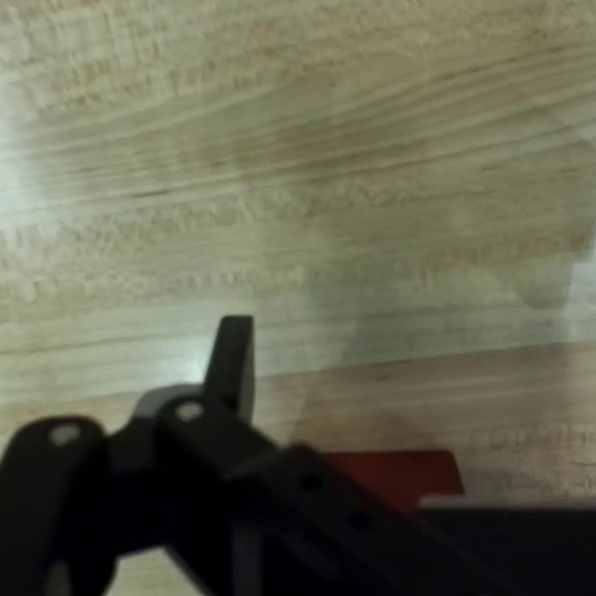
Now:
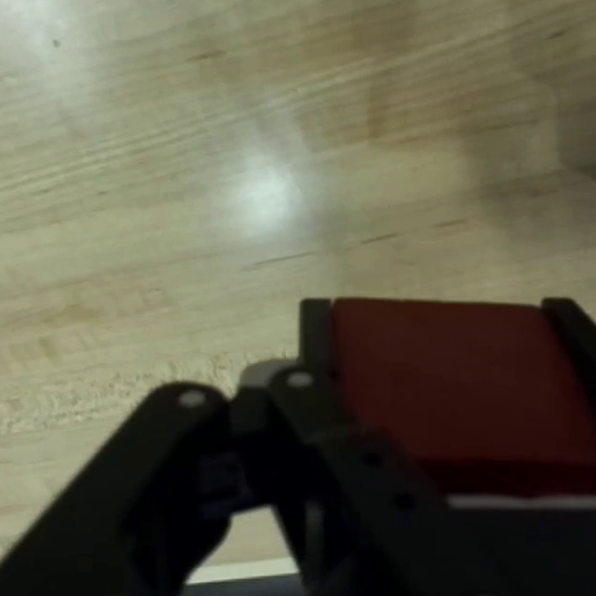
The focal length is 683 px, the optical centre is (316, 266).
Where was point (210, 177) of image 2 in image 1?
out of view
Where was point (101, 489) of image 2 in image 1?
on the gripper
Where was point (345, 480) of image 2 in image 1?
on the gripper
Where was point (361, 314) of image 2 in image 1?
moved
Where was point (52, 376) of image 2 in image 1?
out of view
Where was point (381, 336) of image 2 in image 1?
moved
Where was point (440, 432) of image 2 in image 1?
moved
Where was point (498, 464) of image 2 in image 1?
moved
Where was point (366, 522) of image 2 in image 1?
on the gripper
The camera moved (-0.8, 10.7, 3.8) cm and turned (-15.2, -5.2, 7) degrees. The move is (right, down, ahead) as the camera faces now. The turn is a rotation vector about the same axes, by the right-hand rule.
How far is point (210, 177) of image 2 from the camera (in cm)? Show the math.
In image 1: out of view, so can't triangulate
Depth ≈ 23.1 cm
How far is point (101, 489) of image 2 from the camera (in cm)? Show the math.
In image 1: it moves with the camera, so can't triangulate
Depth ≈ 9.3 cm
